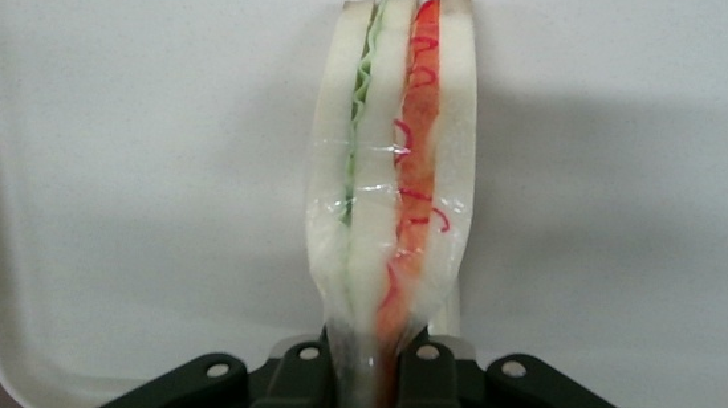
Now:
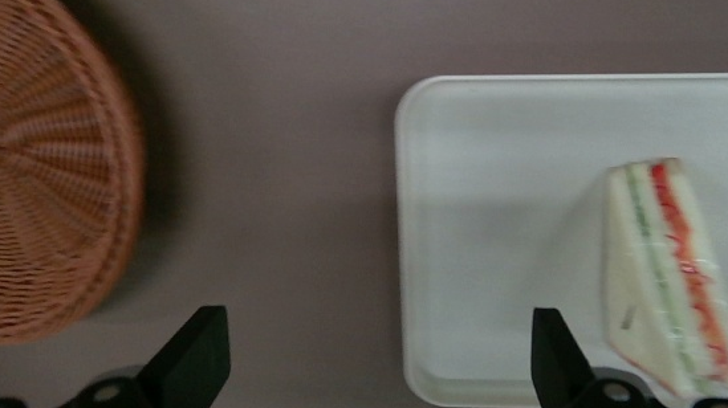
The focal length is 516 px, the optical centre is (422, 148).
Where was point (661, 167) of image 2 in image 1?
[435, 6]
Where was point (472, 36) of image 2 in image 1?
out of view
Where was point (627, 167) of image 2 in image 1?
[377, 3]
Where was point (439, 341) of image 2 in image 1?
[67, 314]
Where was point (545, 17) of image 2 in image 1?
out of view
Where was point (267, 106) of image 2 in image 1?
out of view
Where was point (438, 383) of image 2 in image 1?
[70, 387]
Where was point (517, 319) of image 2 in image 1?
[199, 283]
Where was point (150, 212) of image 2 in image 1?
out of view
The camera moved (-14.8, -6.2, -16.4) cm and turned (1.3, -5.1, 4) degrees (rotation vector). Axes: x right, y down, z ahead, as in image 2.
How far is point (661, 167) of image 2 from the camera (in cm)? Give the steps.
In image 1: (435, 6)
Lens distortion: small
Without the rotation = (435, 6) rotated by (-1.3, 5.1, -4) degrees = (471, 16)
Parallax in x = 471 - 661 = -190 px
Pixels from centre = 471 - 422 = 49 px
Depth = (focal length × move right - pixels from centre × move ahead) / parallax = (516 × (-14.8) - 49 × (-16.4)) / (-190) = (-7636.8 - (-803.6)) / (-190) = -6833.2 / (-190) = 36.0 cm
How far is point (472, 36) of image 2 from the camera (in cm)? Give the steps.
In image 1: out of view, so can't triangulate
Depth by eye ≈ 34.9 cm
